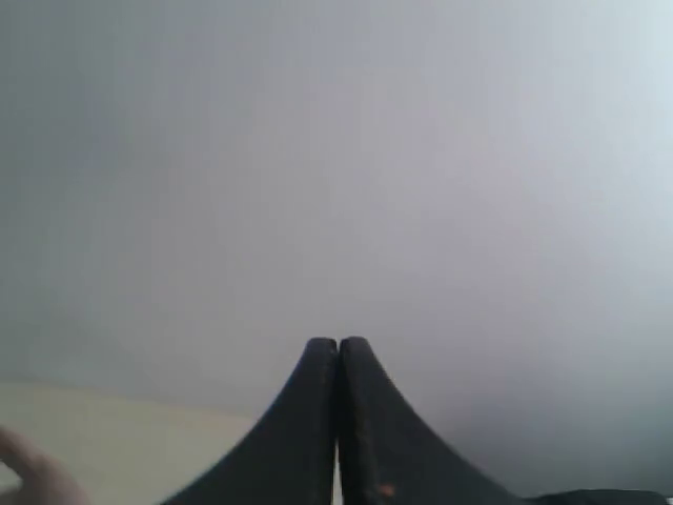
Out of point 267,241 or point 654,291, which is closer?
point 267,241

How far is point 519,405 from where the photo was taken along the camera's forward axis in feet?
2.64

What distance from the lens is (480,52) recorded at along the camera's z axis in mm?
574

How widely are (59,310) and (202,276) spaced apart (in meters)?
0.18

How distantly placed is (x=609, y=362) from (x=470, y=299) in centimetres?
26.2

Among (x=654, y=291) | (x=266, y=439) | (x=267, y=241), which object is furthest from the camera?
(x=654, y=291)

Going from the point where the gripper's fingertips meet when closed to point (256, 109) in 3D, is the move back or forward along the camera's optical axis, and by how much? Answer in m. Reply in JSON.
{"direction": "forward", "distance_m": 0.457}

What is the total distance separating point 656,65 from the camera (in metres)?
0.61

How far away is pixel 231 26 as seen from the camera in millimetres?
539

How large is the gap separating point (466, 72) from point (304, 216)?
249mm

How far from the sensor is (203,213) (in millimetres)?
618

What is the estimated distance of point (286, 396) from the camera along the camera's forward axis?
89 millimetres

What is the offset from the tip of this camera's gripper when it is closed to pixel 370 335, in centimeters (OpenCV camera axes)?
(4.8, 10.9, 60.5)

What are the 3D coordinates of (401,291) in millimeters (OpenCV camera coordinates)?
(89, 80, 698)

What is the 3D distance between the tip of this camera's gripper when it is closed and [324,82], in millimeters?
492

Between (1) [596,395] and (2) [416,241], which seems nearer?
(2) [416,241]

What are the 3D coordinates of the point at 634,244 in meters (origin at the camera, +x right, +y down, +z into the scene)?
(0.409, 0.016, 0.715)

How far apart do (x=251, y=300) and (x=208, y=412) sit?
194 mm

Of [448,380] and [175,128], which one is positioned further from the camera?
[448,380]

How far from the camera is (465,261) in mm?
686

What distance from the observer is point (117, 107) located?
21.97 inches

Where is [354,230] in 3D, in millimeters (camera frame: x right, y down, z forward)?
(25, -2, 652)

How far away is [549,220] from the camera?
0.68m

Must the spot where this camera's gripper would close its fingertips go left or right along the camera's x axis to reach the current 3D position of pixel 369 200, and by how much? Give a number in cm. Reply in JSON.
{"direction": "right", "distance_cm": 4.1}

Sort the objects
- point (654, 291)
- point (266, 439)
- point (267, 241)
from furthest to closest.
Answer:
point (654, 291), point (267, 241), point (266, 439)

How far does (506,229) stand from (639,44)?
10.08 inches

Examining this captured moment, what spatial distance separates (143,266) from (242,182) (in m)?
0.16
